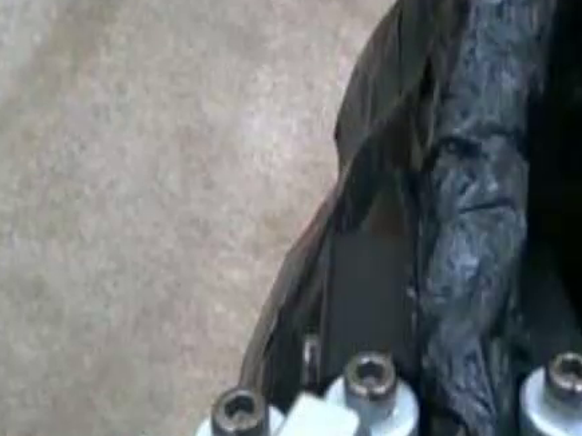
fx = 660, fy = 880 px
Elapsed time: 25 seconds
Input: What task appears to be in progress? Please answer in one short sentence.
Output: The robot appears to be handling or reaching into a black plastic bag.
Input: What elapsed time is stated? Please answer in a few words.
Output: 25 seconds
Input: Which one is closer to the lens, the surface at (39, 3) or the surface at (62, 137), in this image? Reply in plain English.
Output: Measured from the camera, the closer of the surface at (39, 3) and the surface at (62, 137) is the surface at (62, 137).
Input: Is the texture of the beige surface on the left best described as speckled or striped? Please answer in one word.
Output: Speckled
Input: Is the black bag @ (476, 186) farther from the camera than the surface at (86, 7), or is it the other way around? Reply in plain English.
Output: Ranking the black bag @ (476, 186) and the surface at (86, 7) by depth, the farther comes out as the surface at (86, 7).
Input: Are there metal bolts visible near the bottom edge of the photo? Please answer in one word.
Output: Yes
Input: What is the depth value of the surface at (272, 245)? Reply in plain English.
Output: The z-distance from the camera to the surface at (272, 245) is 21.6in.
